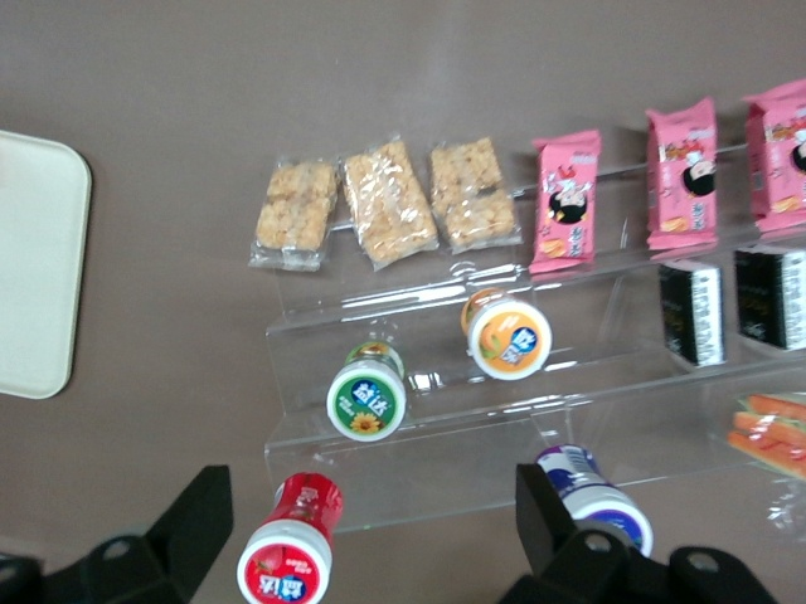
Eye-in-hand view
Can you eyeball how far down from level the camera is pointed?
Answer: 82°
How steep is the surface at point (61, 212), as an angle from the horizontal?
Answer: 1°
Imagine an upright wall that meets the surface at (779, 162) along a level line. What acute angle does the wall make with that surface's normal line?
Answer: 5°
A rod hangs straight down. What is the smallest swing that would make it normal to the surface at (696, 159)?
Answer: 2°
